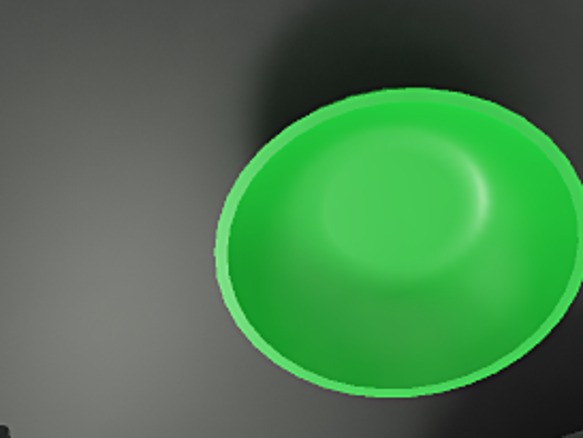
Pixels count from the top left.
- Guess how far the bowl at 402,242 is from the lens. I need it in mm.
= 234
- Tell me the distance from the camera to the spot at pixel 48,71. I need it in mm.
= 210
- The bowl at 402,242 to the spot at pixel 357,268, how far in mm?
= 15
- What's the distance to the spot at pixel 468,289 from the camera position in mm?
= 236
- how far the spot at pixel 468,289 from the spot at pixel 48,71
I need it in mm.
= 126
